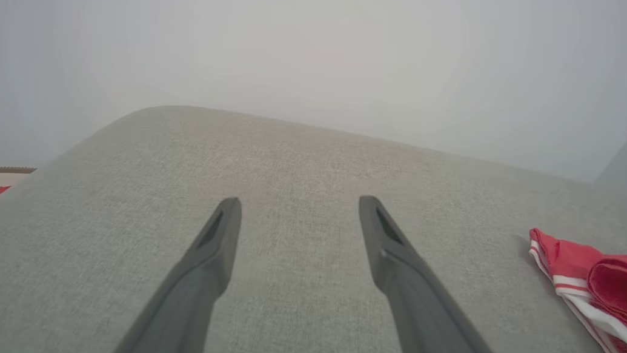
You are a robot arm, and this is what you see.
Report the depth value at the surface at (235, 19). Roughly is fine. Depth: 56 centimeters.
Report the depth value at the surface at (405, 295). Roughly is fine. Depth: 7 centimeters.
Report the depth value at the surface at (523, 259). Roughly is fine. Depth: 28 centimeters.
